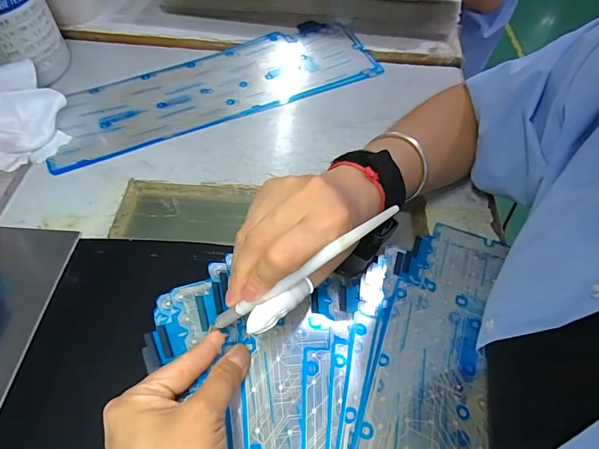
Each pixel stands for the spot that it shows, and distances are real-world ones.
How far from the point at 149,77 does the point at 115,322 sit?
33.0cm

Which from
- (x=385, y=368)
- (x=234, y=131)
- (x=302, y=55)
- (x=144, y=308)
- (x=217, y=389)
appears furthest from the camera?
(x=302, y=55)

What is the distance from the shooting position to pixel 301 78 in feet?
1.71

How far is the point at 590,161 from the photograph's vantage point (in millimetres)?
238

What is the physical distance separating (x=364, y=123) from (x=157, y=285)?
11.71 inches

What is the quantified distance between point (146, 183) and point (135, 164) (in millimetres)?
33

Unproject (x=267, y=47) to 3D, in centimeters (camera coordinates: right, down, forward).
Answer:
(-4.3, -23.3, 55.5)

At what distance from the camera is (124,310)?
12.54 inches

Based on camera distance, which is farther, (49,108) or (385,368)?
(49,108)

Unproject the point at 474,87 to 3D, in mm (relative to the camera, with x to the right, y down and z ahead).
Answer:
(159, -123, 367)

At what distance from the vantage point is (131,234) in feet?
1.21

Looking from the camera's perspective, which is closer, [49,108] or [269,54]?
[49,108]

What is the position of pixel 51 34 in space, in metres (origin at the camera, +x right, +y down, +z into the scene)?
(-0.287, -0.216, 0.486)

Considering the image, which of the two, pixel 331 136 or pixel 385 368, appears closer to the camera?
pixel 385 368

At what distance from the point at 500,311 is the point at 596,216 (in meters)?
0.08

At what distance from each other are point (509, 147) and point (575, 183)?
99mm

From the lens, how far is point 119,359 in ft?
0.99

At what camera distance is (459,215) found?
0.39m

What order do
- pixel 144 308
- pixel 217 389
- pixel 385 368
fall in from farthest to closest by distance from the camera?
pixel 144 308
pixel 385 368
pixel 217 389

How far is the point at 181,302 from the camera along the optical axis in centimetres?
27.7

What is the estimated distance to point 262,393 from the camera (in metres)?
0.24

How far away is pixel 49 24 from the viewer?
482mm

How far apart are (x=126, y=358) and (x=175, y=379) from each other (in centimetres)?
11.1
